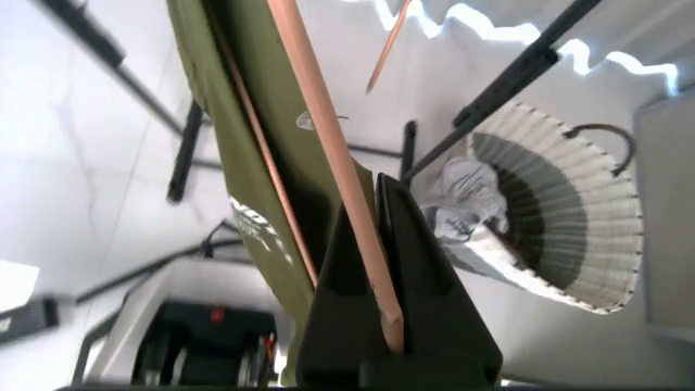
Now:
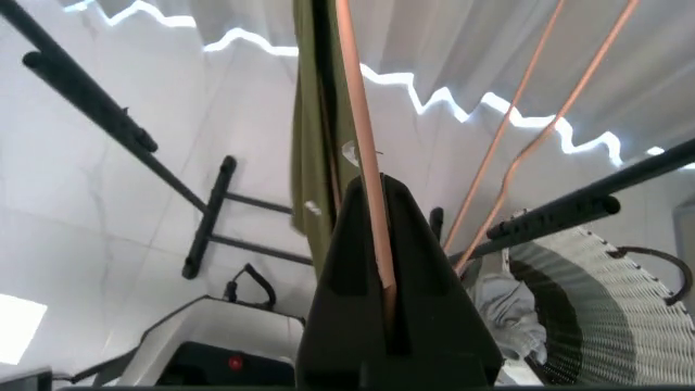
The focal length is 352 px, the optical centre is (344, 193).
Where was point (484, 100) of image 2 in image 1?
[453, 13]
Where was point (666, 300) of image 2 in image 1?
[612, 172]
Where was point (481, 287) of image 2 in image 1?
[448, 170]
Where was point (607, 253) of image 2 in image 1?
[563, 134]
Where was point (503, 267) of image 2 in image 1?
[467, 152]
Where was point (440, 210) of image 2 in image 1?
[413, 123]
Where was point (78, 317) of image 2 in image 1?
[71, 247]
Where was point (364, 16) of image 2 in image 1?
out of view
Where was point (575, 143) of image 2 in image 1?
hidden
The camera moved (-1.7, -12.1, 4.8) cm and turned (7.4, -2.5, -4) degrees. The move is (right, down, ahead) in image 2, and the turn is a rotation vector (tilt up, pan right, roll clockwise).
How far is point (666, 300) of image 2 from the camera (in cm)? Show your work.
In image 1: (612, 172)
Lens distortion: too large to triangulate
Estimated depth ~ 69.6 cm
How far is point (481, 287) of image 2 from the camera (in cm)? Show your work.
In image 1: (448, 170)
Lens distortion: small
Without the rotation = (448, 170) rotated by (-7.4, 2.5, 4) degrees = (465, 223)
Disparity in y = 223 - 287 = -64 px
Pixels from centre = 223 - 193 = 30 px
Depth = (focal length * move down - pixels from centre * move ahead) / disparity = (352 * (-12.1) - 30 * 4.8) / (-64) = (-4259.2 - 144) / (-64) = -4403.2 / (-64) = 68.8 cm
